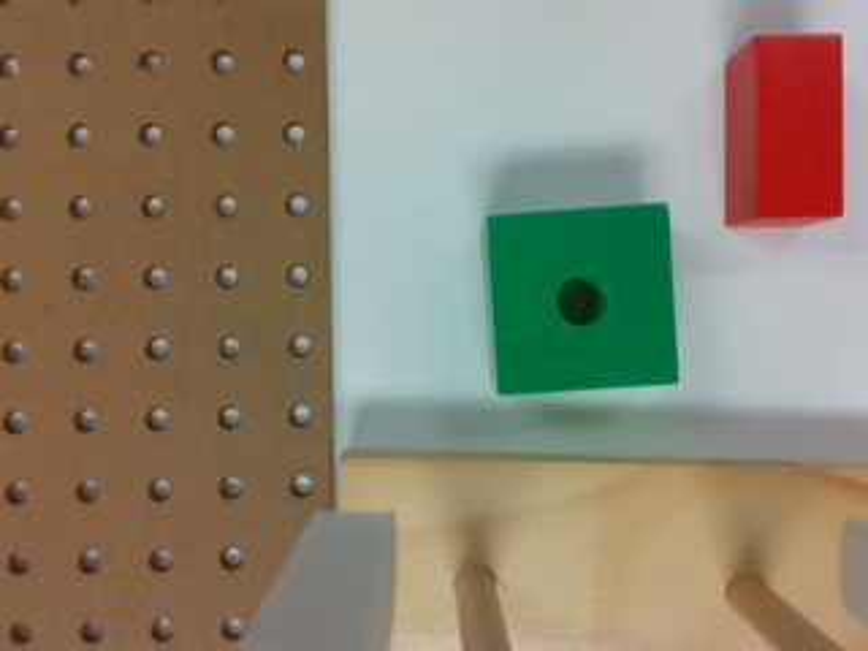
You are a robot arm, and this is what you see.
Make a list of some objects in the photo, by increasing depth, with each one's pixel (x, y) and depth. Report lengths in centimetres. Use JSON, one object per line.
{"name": "red rectangular block", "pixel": [785, 93], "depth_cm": 27.5}
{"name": "wooden board with pegs", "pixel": [581, 554], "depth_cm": 28.7}
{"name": "green block with hole", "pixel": [581, 299], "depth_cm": 29.6}

